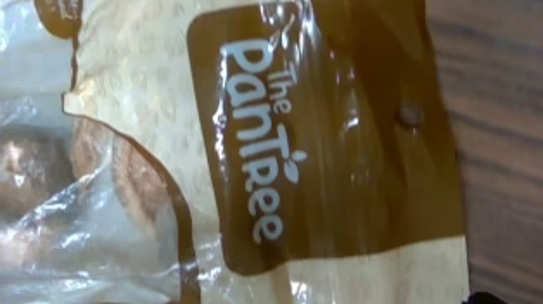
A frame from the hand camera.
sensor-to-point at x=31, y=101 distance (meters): 0.16
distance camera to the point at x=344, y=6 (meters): 0.14
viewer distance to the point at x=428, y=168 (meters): 0.15
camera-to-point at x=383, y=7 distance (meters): 0.15
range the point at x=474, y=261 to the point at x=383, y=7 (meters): 0.07
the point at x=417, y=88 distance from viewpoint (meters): 0.15
